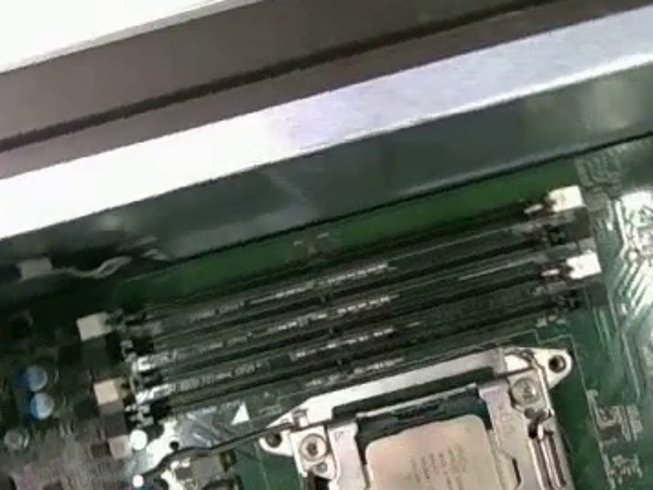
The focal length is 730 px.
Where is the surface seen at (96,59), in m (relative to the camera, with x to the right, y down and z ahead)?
(-0.026, -0.021, 0.087)

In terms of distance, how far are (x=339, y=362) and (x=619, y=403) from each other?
0.091 meters

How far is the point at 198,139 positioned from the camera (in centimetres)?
8.7

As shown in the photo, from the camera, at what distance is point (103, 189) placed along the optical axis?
0.088m

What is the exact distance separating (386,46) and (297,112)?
1.3 cm

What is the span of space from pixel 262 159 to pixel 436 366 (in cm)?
15.5

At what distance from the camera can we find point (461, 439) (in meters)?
0.219

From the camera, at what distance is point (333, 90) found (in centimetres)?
8.5

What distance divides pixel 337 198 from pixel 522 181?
0.064 m

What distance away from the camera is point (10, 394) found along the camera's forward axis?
0.242 metres

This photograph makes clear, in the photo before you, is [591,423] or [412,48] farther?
[591,423]

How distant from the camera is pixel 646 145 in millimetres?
228

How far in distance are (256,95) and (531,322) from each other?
165mm

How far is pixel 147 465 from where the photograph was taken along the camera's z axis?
23.6 centimetres

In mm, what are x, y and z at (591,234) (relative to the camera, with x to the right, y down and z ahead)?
(83, -3, 222)

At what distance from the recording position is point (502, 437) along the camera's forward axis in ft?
0.717

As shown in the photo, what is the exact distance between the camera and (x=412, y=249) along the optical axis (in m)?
0.230

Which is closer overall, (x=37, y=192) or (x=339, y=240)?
(x=37, y=192)

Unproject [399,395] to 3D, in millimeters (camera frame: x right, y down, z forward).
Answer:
(23, 48, 227)

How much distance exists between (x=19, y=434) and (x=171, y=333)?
0.196ft
